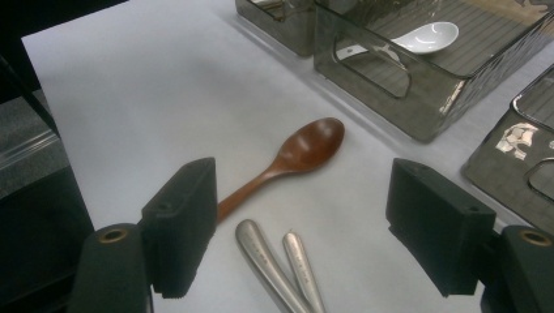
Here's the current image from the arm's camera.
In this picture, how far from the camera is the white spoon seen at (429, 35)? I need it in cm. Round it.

approximately 31 centimeters

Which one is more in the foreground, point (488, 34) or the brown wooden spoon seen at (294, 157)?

the brown wooden spoon seen at (294, 157)

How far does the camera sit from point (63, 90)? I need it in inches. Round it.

approximately 13 inches

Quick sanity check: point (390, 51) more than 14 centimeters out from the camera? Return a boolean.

true

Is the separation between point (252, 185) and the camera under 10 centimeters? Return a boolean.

false

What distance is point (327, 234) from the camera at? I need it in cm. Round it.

approximately 21 centimeters

